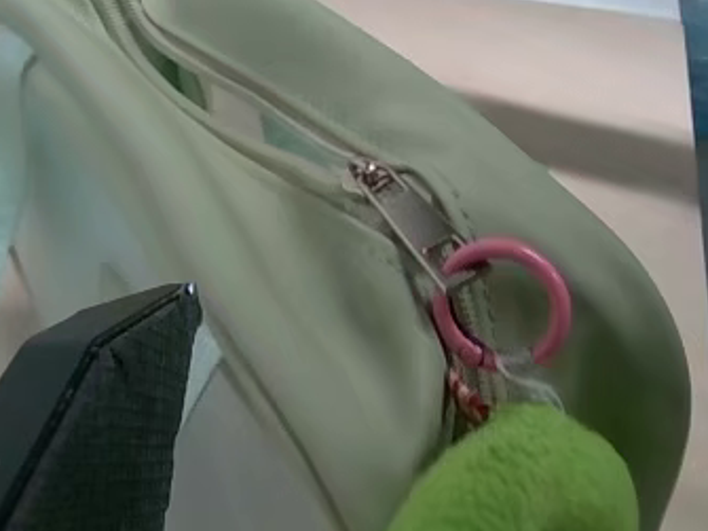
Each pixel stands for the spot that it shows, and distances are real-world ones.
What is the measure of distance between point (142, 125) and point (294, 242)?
0.144ft

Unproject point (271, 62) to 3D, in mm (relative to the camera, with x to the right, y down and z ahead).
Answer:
(-19, -47, 195)

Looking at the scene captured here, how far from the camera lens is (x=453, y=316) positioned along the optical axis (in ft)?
0.468

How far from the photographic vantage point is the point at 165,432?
93 millimetres

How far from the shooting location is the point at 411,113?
176mm

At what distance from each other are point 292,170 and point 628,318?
72mm

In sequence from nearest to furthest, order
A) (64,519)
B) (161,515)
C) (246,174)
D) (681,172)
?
(64,519), (161,515), (246,174), (681,172)

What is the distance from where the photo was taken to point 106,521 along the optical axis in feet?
0.245

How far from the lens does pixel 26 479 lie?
64mm

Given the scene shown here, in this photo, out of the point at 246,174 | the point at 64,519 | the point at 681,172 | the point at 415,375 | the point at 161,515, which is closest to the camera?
the point at 64,519

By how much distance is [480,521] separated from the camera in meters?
0.097

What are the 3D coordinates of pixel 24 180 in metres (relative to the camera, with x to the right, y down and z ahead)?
(-0.081, -0.021, 0.210)

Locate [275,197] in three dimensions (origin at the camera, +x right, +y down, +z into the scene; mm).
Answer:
(-15, -14, 168)

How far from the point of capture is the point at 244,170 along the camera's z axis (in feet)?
0.569

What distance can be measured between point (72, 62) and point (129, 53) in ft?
0.050

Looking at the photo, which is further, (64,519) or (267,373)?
(267,373)

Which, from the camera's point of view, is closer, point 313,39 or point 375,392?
point 375,392

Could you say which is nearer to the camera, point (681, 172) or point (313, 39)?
point (313, 39)

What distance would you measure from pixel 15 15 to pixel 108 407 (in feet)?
0.505

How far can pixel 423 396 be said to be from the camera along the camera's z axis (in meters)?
0.137

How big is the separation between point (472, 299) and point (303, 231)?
37 millimetres

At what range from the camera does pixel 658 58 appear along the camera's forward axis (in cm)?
57.0

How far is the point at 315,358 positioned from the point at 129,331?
2.40 inches
